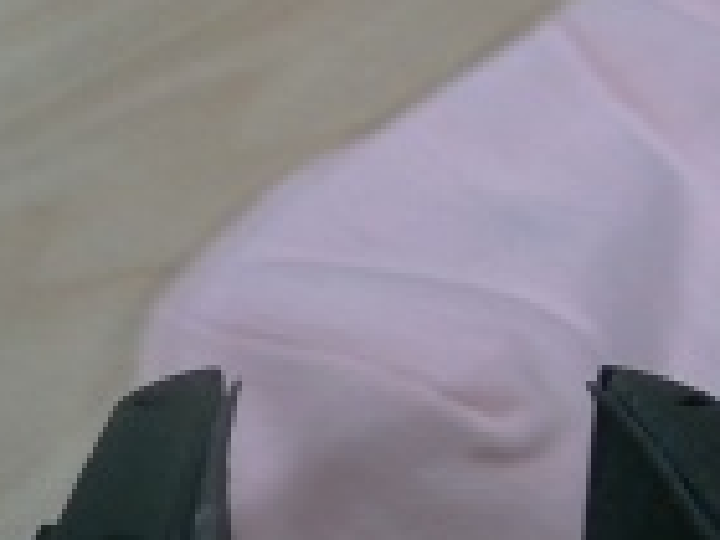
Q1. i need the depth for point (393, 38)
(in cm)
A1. 18.4

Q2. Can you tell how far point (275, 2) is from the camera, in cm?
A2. 18.4

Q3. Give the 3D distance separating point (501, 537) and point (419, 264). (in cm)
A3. 4.0

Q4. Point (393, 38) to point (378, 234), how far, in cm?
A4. 5.2

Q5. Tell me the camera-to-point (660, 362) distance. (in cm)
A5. 14.5

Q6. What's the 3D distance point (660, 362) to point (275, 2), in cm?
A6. 8.5

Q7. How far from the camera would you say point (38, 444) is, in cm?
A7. 13.5

